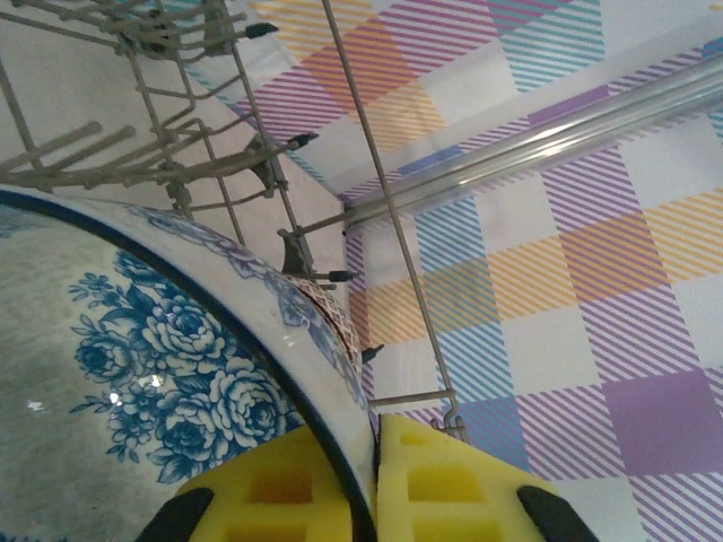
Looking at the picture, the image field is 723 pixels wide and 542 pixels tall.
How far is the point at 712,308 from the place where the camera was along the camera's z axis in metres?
0.427

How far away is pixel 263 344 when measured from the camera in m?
0.060

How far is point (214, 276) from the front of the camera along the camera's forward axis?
6.3 centimetres

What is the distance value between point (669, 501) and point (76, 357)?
492 mm

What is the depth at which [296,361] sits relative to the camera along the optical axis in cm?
6.3

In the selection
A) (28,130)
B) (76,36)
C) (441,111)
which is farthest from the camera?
(441,111)

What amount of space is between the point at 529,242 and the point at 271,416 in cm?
48.5

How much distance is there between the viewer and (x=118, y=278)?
112 millimetres

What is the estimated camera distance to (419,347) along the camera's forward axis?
0.572 meters

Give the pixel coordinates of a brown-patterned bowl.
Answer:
(339, 322)

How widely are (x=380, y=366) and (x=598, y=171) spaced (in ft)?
1.184

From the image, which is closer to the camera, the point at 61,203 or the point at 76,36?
the point at 61,203

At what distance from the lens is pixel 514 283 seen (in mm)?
535

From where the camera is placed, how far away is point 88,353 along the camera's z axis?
0.122 m

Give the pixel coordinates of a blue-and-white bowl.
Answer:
[136, 373]

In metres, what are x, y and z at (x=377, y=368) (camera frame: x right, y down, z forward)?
(0.029, 0.128, 0.593)

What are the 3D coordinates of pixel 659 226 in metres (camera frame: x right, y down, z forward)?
(0.326, -0.050, 0.472)

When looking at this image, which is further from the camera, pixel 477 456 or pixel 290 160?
pixel 290 160

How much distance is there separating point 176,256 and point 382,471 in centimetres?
4.3
